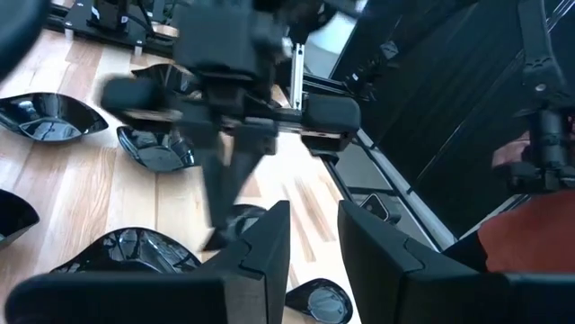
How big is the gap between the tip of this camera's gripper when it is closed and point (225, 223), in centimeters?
12.0

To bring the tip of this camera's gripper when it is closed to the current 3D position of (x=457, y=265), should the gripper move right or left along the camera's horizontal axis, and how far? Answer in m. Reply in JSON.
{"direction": "right", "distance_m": 0.025}

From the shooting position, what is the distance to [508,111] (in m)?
1.71

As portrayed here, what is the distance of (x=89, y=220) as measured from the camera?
0.909ft

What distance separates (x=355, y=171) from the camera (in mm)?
2244

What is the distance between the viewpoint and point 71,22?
0.50 meters

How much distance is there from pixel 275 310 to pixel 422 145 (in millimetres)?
2350

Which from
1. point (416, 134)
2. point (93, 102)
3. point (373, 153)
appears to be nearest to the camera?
point (93, 102)

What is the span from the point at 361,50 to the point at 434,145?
4.303ft

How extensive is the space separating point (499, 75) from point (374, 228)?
215.7 cm

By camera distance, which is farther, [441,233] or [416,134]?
[416,134]

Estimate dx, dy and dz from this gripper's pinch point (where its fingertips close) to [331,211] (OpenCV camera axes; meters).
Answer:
(0.051, 0.049, 0.319)

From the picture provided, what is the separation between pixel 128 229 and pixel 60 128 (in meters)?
0.18

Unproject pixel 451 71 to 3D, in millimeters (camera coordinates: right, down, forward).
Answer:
(1125, -647, 2004)

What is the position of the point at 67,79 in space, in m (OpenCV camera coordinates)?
(-0.323, -0.124, 0.420)

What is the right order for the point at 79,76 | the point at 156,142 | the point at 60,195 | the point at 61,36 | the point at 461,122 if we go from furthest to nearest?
1. the point at 461,122
2. the point at 61,36
3. the point at 79,76
4. the point at 156,142
5. the point at 60,195

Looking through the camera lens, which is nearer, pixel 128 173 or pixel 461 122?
pixel 128 173

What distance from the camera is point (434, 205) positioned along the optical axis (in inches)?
82.24

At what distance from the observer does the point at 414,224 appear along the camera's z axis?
81.14 inches

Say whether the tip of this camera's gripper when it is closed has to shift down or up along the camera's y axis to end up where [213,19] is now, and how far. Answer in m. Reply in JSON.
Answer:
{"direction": "up", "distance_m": 0.099}

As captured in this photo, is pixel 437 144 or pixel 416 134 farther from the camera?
pixel 416 134

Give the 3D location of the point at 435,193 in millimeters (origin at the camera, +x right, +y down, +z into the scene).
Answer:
(1051, 209, 2087)

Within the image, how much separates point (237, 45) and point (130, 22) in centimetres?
54.7

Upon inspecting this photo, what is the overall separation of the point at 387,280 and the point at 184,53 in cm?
15.3

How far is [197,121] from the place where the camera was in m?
0.20

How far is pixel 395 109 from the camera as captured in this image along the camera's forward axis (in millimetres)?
2410

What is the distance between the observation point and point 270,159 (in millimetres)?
468
